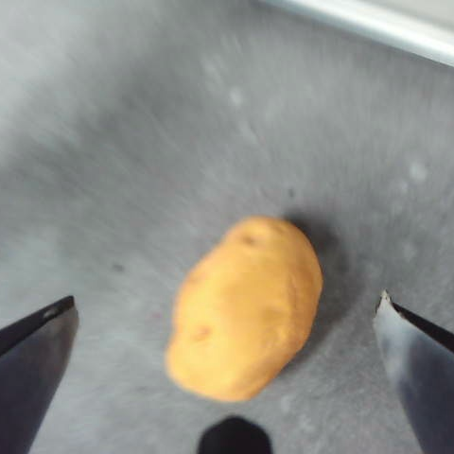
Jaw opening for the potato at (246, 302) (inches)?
2.5 in
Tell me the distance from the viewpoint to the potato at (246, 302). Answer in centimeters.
18.8 cm
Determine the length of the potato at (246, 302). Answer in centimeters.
9.1 cm
